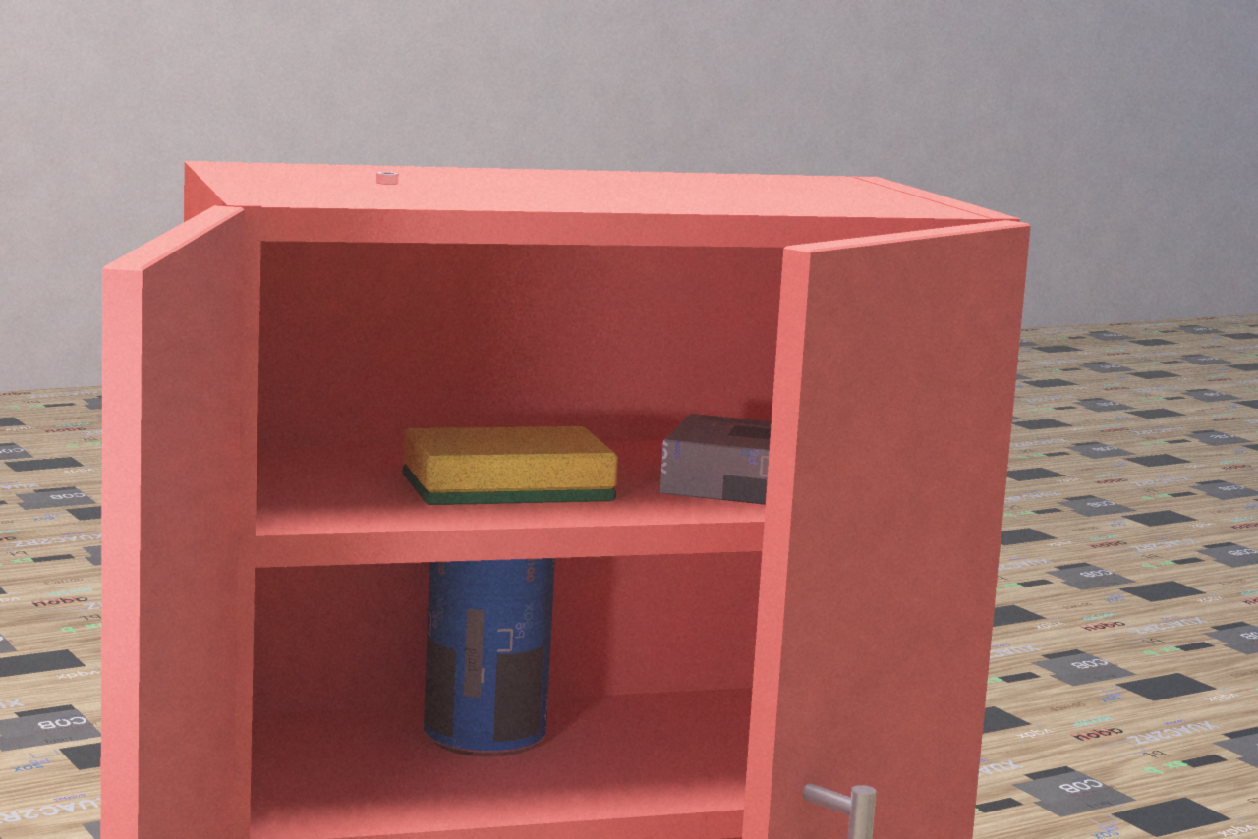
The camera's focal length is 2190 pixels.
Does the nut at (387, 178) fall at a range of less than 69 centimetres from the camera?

no

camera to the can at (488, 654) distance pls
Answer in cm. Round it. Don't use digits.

one hundred thirteen centimetres

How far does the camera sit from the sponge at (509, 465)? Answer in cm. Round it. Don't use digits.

one hundred seven centimetres

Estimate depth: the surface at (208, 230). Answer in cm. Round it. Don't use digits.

eighty-nine centimetres

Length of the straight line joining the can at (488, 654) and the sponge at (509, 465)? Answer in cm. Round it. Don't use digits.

twelve centimetres

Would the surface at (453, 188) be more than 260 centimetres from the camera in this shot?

no

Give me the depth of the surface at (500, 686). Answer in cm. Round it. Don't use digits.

one hundred fourteen centimetres

